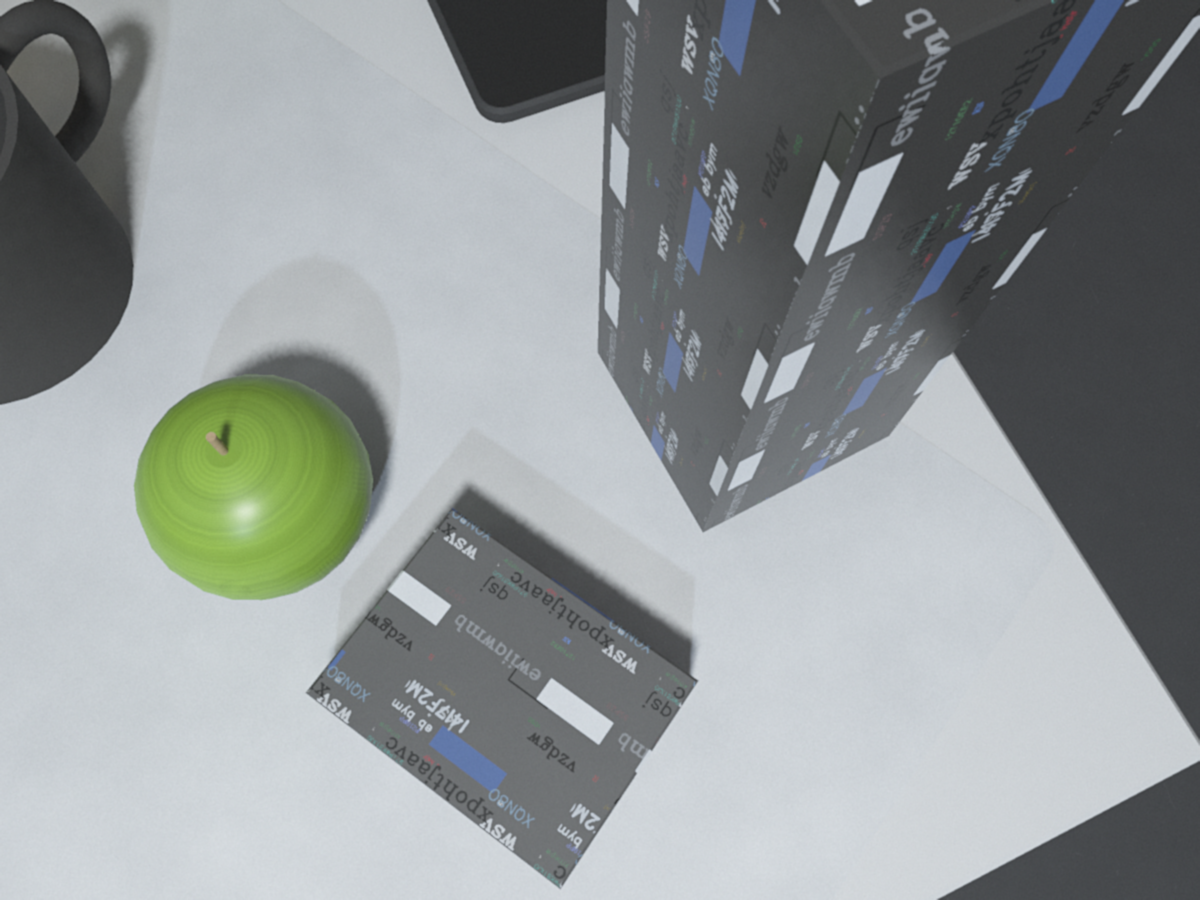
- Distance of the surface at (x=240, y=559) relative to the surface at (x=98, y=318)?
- 11.9 cm
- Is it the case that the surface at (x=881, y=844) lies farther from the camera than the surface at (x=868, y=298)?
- Yes
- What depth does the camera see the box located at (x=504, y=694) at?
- 28.0 cm
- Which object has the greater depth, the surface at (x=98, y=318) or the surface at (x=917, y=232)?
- The surface at (x=98, y=318)
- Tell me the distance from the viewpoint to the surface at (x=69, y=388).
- 34.1 cm
